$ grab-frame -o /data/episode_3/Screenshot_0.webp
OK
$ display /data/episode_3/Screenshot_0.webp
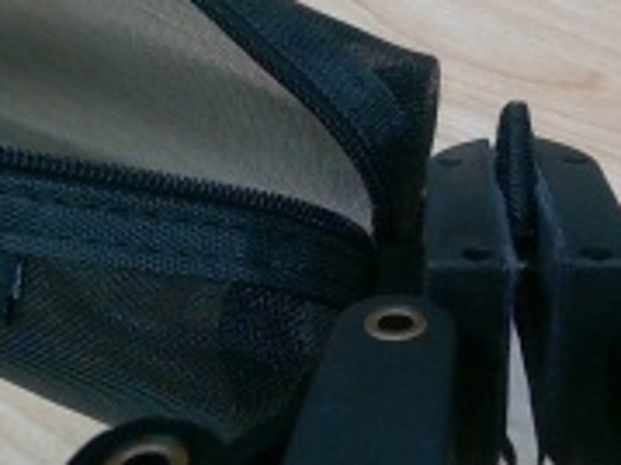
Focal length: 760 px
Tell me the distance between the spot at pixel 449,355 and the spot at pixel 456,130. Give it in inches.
Approx. 5.5 inches.
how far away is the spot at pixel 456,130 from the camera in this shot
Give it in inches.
Approx. 7.8 inches.
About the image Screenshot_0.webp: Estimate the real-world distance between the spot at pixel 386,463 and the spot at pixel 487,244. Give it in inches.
Approx. 1.2 inches.
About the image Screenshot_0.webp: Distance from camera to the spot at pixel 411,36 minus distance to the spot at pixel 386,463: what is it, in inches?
Approx. 6.5 inches.
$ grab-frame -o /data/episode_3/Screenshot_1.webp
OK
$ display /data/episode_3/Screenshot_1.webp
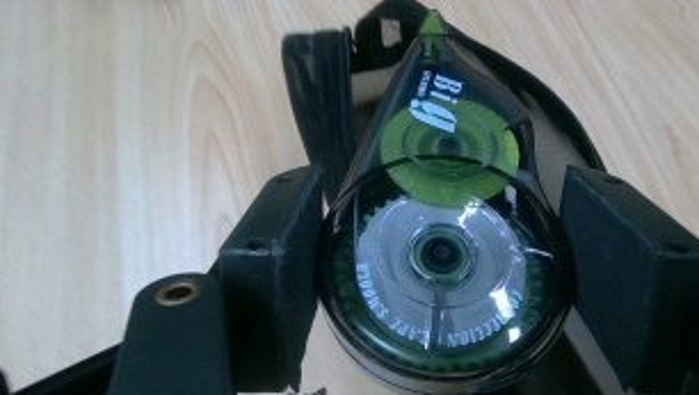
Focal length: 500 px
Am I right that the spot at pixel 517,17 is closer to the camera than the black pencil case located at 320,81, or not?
No.
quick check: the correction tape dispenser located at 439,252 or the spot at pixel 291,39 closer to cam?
The correction tape dispenser located at 439,252.
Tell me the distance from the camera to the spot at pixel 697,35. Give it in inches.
Approx. 10.7 inches.
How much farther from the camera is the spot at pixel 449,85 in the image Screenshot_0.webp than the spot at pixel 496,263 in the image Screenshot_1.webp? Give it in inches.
4.9 inches.
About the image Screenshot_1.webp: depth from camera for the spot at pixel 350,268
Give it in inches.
Approx. 3.4 inches.
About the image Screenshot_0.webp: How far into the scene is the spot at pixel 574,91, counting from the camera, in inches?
Approx. 7.9 inches.
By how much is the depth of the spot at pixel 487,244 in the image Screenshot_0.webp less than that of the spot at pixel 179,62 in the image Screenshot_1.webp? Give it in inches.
8.1 inches.
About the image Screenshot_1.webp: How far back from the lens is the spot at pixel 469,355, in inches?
Approx. 3.1 inches.
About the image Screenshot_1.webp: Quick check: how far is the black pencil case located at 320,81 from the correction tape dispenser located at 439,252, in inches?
Approx. 4.4 inches.
